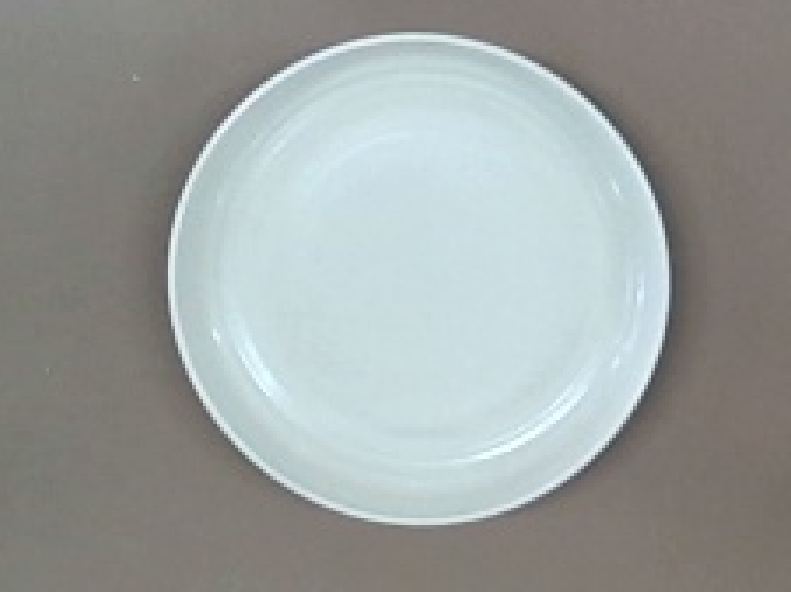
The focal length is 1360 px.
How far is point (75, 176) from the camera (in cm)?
55.7
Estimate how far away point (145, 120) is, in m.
0.553
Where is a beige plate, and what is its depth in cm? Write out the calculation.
Location: (425, 281)
Endpoints: (241, 101), (597, 458)
Apparent span = sqrt((597 - 241)^2 + (458 - 101)^2) = 504 px
Physical span ≈ 20.1 cm
Depth = focal length * physical span / apparent span = 1360 * 20.1 / 504 = 54.2 cm
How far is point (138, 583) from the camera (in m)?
0.581
